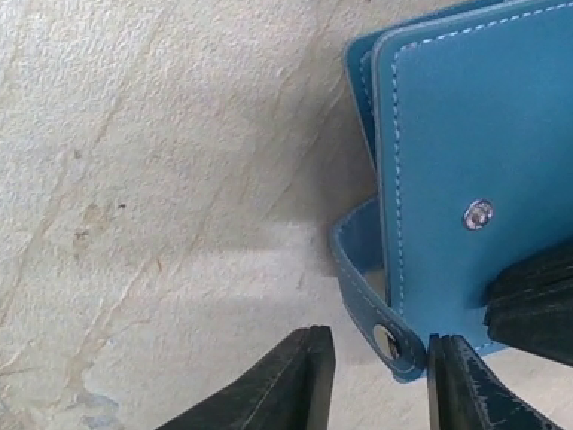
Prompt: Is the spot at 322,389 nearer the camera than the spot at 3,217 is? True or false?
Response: true

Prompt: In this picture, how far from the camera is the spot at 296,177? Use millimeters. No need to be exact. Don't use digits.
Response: one hundred sixty-seven millimetres

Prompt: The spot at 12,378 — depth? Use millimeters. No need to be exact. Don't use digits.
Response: one hundred seventy-eight millimetres

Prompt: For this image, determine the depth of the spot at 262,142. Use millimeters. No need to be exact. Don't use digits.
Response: one hundred sixty-two millimetres

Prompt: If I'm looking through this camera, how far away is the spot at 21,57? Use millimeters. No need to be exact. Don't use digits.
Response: one hundred forty-four millimetres

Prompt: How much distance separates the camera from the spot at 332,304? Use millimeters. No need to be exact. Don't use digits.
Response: one hundred eighty-seven millimetres

